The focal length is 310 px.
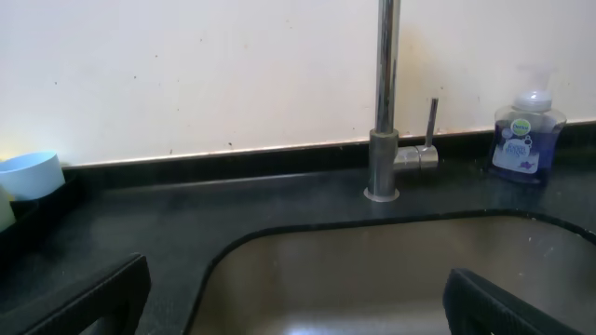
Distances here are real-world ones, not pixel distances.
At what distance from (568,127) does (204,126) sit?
58.7 centimetres

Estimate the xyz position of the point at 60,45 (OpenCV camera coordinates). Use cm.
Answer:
(-34.2, -18.2, 43.9)

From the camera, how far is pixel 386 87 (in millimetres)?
364

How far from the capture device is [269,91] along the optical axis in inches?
18.42

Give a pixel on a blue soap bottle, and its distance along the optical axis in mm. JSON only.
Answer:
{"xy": [527, 135], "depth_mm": 409}

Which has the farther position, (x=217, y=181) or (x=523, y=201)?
(x=217, y=181)

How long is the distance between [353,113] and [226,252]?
0.283m

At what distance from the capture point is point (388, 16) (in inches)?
12.89

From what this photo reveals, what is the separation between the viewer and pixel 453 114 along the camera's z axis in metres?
0.487

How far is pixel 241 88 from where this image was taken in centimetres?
46.6

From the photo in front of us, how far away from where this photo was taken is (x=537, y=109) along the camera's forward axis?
0.396 m

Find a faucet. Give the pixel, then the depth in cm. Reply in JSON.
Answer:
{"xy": [384, 102], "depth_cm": 37.3}

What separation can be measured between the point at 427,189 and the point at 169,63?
1.383ft

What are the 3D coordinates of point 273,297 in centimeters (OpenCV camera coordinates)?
(-2.5, 13.6, 32.7)

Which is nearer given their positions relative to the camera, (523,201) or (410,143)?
(523,201)

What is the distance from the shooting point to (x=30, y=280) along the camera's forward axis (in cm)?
34.4

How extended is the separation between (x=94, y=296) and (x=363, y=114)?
45.5 centimetres

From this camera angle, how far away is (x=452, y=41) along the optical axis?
0.442 meters

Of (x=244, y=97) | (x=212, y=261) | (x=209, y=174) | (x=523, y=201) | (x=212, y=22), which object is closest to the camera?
(x=212, y=261)
